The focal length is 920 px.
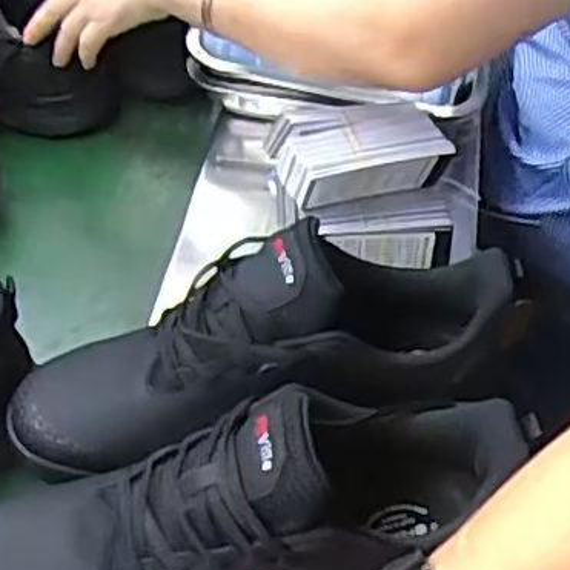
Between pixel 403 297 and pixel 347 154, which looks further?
pixel 347 154

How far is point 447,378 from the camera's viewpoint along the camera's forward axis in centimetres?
54.5

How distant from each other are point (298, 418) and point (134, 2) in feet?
1.399

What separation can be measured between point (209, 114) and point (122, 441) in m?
0.425

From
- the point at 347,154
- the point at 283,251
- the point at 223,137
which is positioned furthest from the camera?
the point at 223,137

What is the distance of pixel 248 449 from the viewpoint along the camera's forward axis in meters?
0.439

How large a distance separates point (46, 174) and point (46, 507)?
0.401 m

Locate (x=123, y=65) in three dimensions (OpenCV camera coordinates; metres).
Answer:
(-0.150, -0.204, 0.872)

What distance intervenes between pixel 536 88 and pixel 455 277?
12.02 inches

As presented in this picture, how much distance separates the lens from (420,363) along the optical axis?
0.541 m

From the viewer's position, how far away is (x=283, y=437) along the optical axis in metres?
0.425

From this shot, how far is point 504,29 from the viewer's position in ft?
2.010

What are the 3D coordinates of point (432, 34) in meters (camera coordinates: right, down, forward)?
(0.095, -0.161, 0.611)

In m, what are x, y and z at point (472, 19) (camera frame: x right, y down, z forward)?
(0.120, -0.169, 0.607)

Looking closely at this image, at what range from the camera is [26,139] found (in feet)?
2.771

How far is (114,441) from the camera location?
1.771ft

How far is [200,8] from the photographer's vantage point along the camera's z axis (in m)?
0.697

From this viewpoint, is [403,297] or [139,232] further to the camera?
[139,232]

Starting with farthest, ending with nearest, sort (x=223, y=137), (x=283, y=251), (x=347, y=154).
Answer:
(x=223, y=137), (x=347, y=154), (x=283, y=251)

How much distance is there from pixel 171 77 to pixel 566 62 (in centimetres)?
35.5

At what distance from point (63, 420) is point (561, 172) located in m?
0.477

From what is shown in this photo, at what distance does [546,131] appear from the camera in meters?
0.812

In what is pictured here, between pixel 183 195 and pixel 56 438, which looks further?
pixel 183 195
